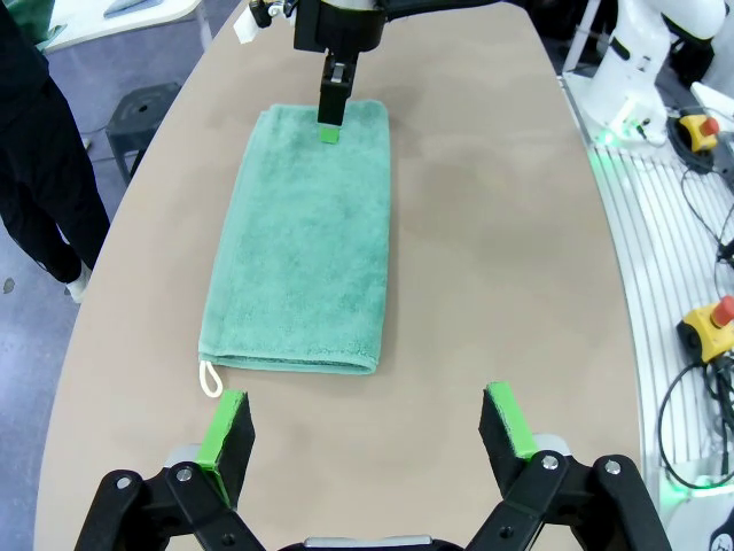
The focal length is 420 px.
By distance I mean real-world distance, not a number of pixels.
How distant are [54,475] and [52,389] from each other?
1248mm

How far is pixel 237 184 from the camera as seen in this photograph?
1.502ft

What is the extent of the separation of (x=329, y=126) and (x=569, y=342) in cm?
35.2

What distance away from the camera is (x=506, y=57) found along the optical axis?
59.6 cm

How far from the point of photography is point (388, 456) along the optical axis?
1.080 ft

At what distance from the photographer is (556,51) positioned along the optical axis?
6.757ft

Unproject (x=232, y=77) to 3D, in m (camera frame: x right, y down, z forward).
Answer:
(-0.205, -0.316, 0.567)

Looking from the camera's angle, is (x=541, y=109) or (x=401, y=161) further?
(x=541, y=109)

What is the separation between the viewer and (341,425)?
1.119ft

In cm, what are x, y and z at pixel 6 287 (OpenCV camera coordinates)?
(-163.0, 2.1, 138.7)

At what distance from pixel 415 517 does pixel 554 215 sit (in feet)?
1.16

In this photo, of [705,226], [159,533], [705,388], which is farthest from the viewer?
[705,226]

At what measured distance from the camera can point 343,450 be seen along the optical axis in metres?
0.33

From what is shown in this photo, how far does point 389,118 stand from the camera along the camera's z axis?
0.51 meters

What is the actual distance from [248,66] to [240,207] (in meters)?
0.29

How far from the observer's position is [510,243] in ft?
1.39

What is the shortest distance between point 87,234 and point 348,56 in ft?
3.31

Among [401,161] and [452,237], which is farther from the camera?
[401,161]

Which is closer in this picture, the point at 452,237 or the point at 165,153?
the point at 452,237

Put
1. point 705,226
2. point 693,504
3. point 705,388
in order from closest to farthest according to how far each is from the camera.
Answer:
point 693,504 < point 705,388 < point 705,226

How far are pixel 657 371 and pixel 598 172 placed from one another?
0.37 metres

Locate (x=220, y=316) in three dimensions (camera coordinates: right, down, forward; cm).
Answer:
(-13.9, 3.2, 38.6)

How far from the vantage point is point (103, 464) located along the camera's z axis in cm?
31.4
